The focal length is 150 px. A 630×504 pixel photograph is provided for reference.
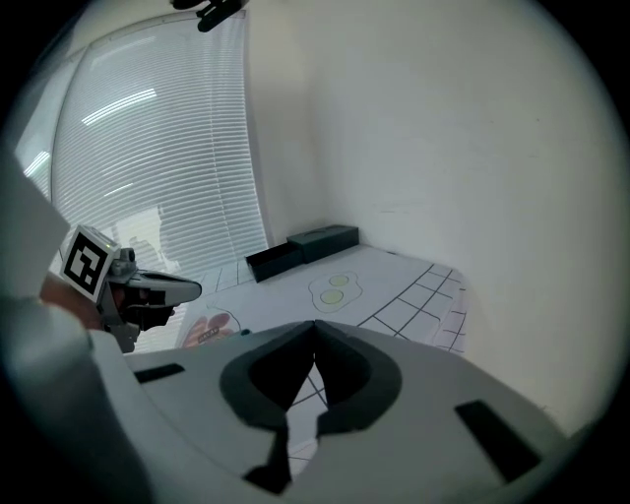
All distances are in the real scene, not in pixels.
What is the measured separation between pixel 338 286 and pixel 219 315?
270 mm

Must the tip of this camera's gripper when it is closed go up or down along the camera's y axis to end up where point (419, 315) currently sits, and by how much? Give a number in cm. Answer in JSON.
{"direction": "down", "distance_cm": 5.2}

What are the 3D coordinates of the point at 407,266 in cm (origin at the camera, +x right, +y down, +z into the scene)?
(23.4, 4.0, 34.5)

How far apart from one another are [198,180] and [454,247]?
858 millimetres

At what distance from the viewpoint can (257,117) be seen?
0.48 m

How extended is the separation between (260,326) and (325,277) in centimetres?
19.2

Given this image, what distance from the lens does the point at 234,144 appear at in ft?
1.62

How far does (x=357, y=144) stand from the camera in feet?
1.39

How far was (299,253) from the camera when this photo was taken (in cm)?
45.3

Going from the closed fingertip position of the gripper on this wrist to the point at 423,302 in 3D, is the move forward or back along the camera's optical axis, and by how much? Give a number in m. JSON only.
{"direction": "forward", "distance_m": 0.117}

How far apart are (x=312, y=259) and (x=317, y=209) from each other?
0.33 meters

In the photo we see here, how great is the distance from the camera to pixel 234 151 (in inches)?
19.80

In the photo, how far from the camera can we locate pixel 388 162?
362 mm

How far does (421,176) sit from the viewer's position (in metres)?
0.30

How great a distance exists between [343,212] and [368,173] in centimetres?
19.1

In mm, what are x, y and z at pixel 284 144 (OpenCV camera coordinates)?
(-134, -465, 562)

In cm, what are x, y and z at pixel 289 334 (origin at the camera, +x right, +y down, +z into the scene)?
(-1.5, 5.0, 8.2)

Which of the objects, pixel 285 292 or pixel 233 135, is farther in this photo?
pixel 233 135

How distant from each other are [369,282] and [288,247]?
0.33 metres

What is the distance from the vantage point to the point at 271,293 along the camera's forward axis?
0.34 metres

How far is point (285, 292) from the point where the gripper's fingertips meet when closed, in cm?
23.6

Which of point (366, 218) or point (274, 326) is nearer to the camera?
point (274, 326)

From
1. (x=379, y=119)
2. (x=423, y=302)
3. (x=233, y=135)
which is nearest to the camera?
(x=423, y=302)

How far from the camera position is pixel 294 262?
44.8cm

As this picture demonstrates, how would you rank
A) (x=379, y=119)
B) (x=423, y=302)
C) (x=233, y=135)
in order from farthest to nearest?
(x=233, y=135), (x=379, y=119), (x=423, y=302)

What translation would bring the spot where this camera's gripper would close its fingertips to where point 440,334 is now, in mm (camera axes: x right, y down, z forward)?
(184, 66, 51)
